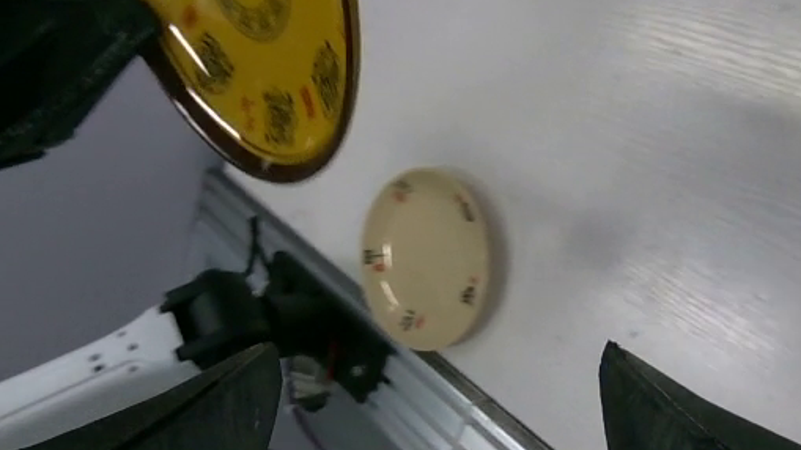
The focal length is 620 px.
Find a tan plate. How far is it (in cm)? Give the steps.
Location: (428, 257)
Opposite edges: (427, 169), (427, 350)
Apparent size = 350 − 169 = 181 px
Real size ≈ 15.1 cm
Depth = focal length × real size / apparent size = 620 × 15.1 / 181 = 51.7 cm
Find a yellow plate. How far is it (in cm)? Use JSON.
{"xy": [243, 18], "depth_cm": 21.4}
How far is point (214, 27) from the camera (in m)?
0.23
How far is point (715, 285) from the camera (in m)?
0.37
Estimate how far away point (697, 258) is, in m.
0.38
